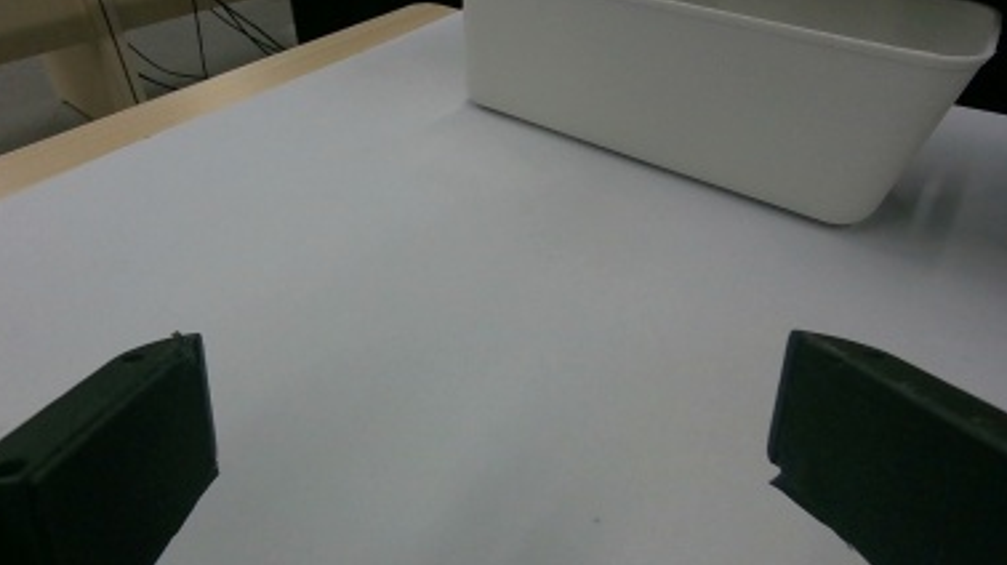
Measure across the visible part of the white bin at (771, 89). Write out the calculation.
Real span: about 24.5 cm
Edge pixels: (491, 106), (947, 106)
Span in the image = 947 - 491 = 456 px
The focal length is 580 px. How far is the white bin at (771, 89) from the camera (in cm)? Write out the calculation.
Distance from the camera = focal length * real span / span in the image = 580 * 24.5 / 456 = 31.2 cm
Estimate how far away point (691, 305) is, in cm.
27.7
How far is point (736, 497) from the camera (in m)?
0.205
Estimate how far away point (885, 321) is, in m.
0.271
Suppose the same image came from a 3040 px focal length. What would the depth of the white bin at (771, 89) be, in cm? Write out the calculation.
Distance from the camera = focal length * real span / span in the image = 3040 * 24.5 / 456 = 163.3 cm
